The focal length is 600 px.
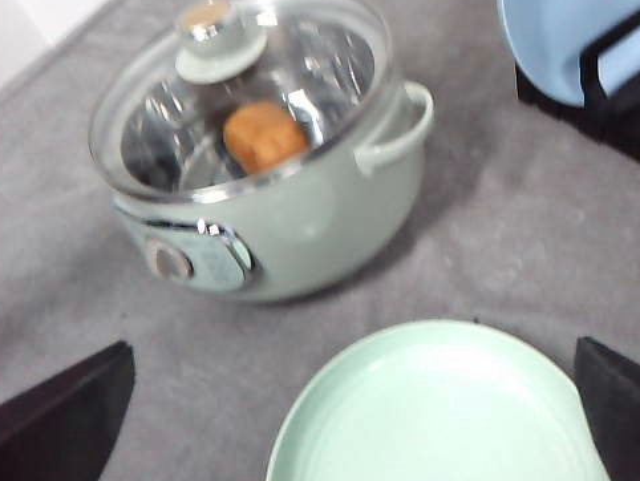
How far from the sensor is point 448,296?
0.444 m

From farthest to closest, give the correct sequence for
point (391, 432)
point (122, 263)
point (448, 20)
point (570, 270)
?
1. point (448, 20)
2. point (122, 263)
3. point (570, 270)
4. point (391, 432)

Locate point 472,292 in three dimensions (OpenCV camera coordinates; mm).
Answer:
(112, 39, 440)

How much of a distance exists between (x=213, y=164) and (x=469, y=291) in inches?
10.16

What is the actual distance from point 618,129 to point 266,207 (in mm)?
292

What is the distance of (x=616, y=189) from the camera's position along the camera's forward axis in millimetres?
456

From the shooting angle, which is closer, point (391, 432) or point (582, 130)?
point (391, 432)

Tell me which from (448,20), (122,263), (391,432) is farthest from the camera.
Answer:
(448,20)

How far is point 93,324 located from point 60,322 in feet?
0.121

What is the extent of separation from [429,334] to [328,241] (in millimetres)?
94

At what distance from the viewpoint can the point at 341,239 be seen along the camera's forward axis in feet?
1.404

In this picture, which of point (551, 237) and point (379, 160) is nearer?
point (379, 160)

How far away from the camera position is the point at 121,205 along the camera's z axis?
43.5 cm

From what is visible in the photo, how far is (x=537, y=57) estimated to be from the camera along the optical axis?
0.476m

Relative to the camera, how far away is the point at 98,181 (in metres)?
0.669

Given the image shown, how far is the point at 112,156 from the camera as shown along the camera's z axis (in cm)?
46.0

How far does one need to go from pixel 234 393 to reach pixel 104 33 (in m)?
0.669

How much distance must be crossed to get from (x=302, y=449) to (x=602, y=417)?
1.035 ft

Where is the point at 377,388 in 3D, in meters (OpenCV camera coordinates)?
(0.039, 0.099, 0.407)

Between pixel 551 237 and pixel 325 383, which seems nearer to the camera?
pixel 325 383

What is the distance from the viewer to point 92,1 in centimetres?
133.5

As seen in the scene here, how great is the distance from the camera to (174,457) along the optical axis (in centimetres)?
43.4

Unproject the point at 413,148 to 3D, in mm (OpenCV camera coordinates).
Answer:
(62, -61, 394)
